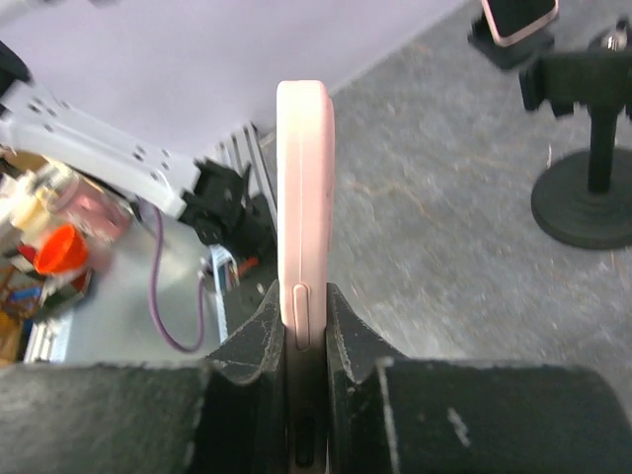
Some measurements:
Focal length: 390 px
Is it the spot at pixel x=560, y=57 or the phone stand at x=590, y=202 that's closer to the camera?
the spot at pixel x=560, y=57
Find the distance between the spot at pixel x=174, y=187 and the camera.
~43.9 cm
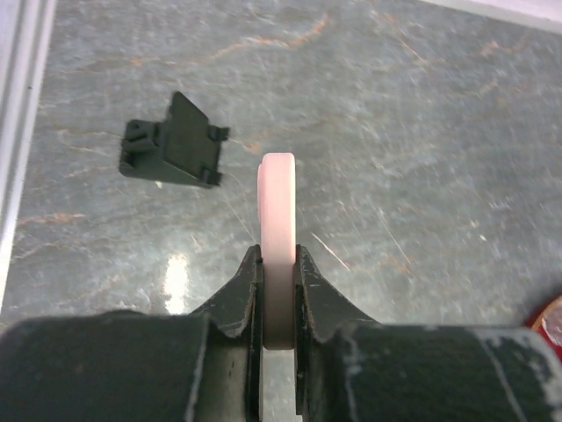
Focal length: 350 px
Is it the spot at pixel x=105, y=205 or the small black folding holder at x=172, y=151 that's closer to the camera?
the small black folding holder at x=172, y=151
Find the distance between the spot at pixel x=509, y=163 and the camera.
~51.7 cm
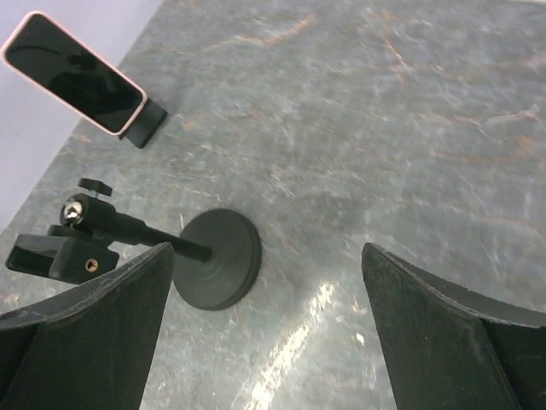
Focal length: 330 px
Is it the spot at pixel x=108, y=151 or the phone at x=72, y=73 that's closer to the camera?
the phone at x=72, y=73
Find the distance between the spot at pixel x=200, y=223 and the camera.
~38.5 cm
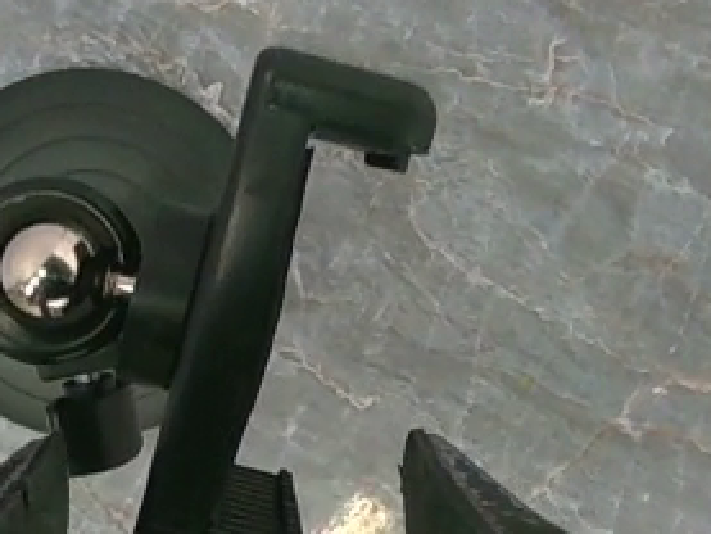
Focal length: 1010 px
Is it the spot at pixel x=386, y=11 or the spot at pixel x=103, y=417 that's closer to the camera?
the spot at pixel x=103, y=417
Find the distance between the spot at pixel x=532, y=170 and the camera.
~34.0 cm
